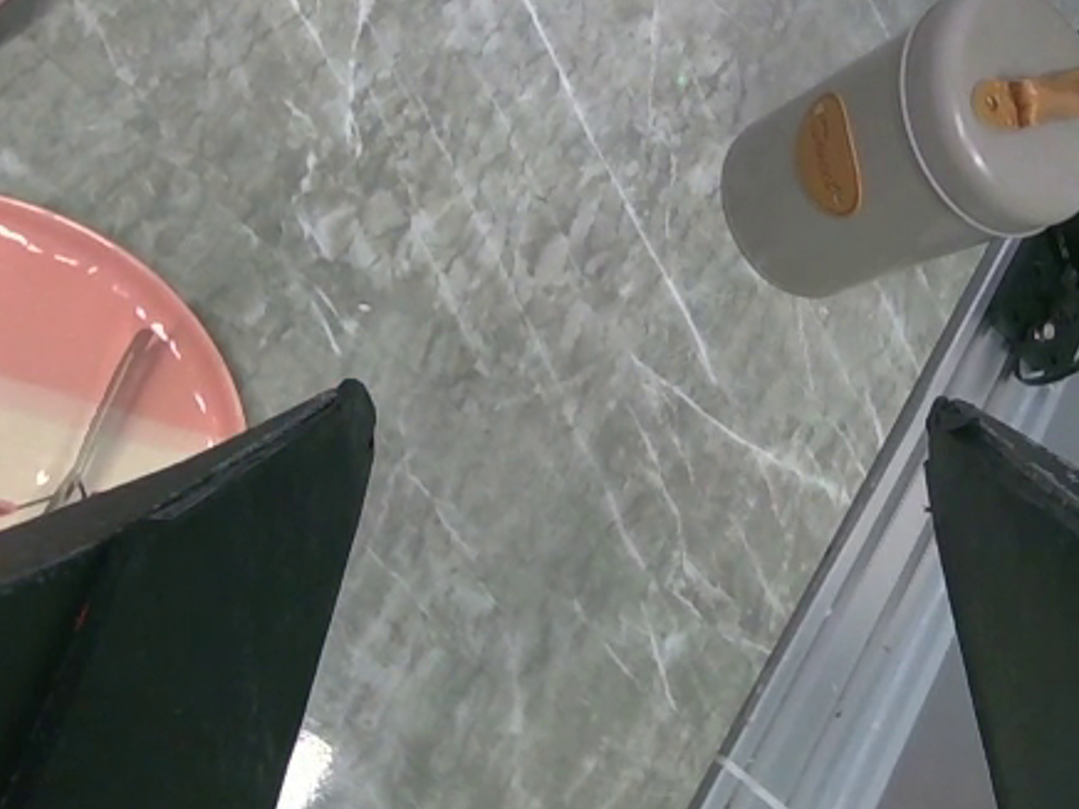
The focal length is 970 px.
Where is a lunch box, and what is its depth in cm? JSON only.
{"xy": [921, 149], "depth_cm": 39.7}
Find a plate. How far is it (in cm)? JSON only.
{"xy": [43, 295], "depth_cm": 34.2}
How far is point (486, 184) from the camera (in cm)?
44.7
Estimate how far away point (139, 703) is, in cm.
8.8
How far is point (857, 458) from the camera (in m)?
0.53
